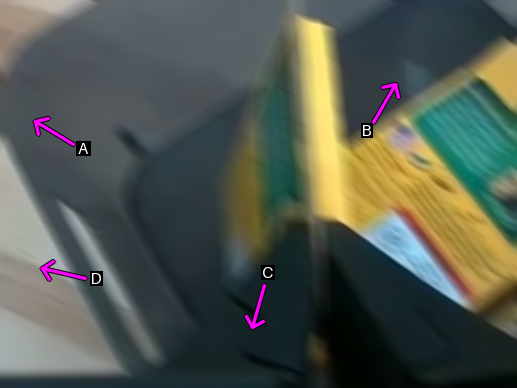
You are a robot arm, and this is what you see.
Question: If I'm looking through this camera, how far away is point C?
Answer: 6.9 cm

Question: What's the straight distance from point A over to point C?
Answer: 12.3 cm

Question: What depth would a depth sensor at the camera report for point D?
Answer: 22.8 cm

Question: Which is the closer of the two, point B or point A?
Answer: point A

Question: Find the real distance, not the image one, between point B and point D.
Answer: 15.5 cm

